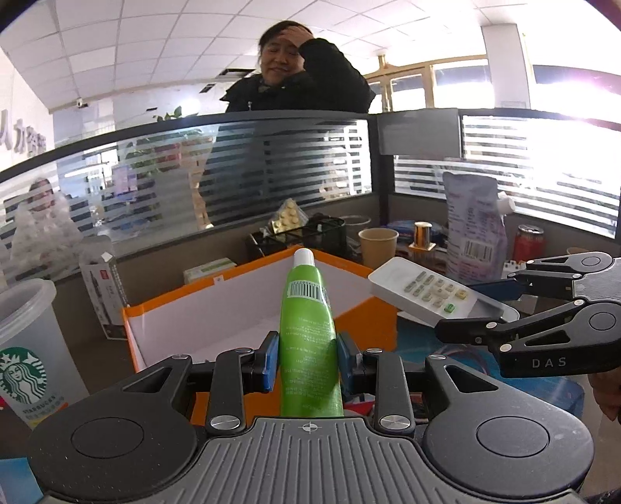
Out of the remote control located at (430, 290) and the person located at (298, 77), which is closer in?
Pretty sure it's the remote control.

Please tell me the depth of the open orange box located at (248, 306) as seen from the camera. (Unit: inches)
About 17.0 in from the camera.

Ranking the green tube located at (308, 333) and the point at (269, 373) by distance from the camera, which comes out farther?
That's the green tube located at (308, 333).

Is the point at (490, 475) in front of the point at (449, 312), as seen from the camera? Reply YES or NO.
YES

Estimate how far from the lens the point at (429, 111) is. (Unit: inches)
Maybe 22.3 in.

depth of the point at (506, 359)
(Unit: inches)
Its depth is about 5.1 in.

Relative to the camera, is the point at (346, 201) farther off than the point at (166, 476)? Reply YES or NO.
YES

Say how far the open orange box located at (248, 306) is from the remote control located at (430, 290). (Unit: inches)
That's roughly 11.4 in.

